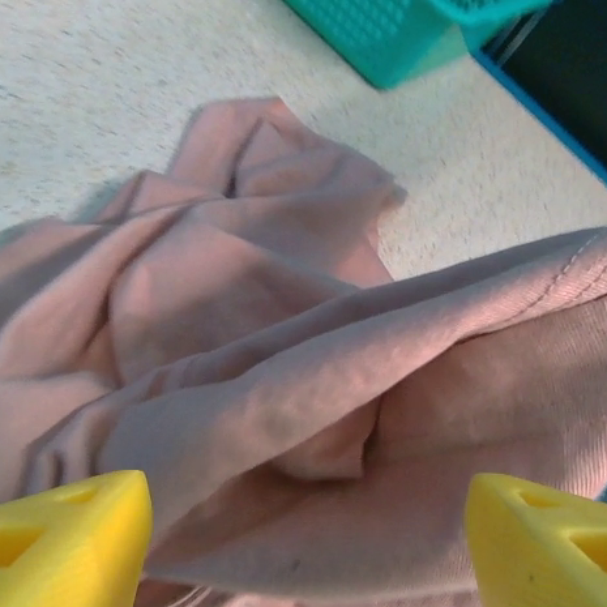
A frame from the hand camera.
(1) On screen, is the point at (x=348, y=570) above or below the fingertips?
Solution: In the 2D image, the point at (x=348, y=570) is below the fingertips.
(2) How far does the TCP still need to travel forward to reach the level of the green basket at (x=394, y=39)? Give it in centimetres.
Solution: Still 42.6 centimetres.
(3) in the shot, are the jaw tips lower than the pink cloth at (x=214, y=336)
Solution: Yes.
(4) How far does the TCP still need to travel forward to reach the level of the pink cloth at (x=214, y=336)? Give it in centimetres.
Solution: Still 10.5 centimetres.
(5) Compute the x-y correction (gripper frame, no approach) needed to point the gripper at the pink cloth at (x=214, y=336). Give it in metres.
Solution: Aligning the claw with the pink cloth at (x=214, y=336) in the gripper's own frame takes 0.037 metres to the left and 0.026 metres down.
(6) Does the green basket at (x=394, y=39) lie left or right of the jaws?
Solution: Right!
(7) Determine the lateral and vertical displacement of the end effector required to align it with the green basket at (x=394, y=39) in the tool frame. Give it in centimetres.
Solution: It's 7.2 centimetres to the right and 8.5 centimetres up.
